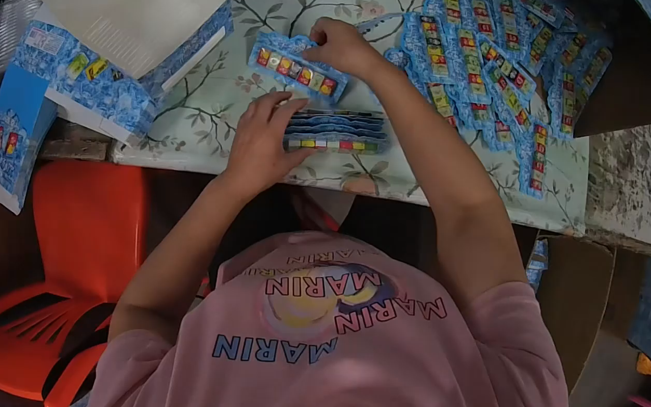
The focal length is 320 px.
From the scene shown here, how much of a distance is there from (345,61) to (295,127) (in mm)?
103

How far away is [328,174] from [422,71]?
0.710 feet

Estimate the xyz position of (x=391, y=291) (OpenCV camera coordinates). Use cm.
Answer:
(5.6, 7.2, 25.6)

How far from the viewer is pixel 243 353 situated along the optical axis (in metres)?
0.205

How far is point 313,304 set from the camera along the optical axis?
0.848ft

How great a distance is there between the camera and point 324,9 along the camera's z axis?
45.1 centimetres

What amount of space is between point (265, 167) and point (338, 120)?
10.9 cm

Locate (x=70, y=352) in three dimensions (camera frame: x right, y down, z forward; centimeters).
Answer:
(-40.3, 23.6, 34.8)

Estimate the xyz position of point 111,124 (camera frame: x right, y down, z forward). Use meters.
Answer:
(-0.295, -0.118, 0.366)

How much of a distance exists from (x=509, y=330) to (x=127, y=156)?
0.519 m

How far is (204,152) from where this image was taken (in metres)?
0.436

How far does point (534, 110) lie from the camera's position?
0.486 m

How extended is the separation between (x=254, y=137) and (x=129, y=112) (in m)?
0.190

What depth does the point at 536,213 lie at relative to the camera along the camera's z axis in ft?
1.592

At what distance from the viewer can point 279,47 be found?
0.417 meters

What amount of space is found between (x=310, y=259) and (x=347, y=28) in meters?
0.292

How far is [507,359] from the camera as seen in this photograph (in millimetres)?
177

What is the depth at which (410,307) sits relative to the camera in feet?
0.782
